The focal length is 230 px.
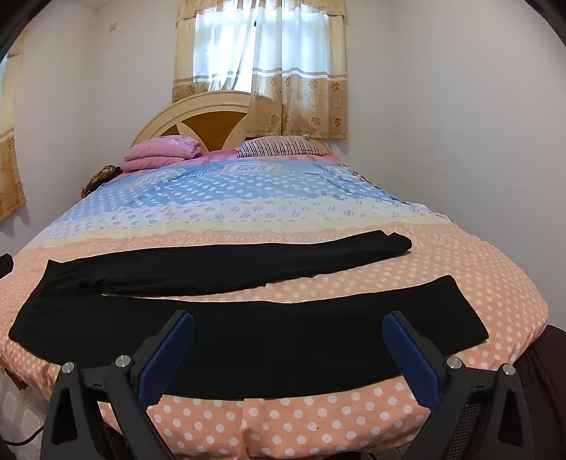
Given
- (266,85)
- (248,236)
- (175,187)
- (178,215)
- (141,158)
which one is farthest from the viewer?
(266,85)

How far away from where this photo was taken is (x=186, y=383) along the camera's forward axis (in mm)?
199

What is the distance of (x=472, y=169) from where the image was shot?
3.056ft

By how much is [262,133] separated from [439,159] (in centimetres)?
137.9

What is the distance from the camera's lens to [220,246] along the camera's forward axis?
45.4 centimetres

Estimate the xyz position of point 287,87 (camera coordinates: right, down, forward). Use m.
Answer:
(0.034, -1.184, 1.623)

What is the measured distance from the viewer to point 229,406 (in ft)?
0.602

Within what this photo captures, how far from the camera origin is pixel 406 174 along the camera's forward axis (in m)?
1.778

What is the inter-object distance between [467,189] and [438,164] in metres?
0.343

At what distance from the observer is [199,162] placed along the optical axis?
1423mm

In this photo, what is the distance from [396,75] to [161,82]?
6.802 ft

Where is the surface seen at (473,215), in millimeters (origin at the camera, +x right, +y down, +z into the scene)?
(1097, -110, 981)

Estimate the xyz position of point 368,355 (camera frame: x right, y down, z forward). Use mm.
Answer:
(97, 141, 217)

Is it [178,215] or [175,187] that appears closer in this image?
[178,215]

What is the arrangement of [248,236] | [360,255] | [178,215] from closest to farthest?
1. [360,255]
2. [248,236]
3. [178,215]

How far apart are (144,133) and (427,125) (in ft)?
7.658

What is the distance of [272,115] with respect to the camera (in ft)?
5.649

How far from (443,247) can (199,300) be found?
0.462 meters

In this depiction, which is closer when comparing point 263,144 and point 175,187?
point 175,187

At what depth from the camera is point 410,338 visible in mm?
77

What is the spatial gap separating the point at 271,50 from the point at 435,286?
2002 millimetres

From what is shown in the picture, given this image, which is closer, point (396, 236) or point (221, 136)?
point (396, 236)

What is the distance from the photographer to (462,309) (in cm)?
22.9
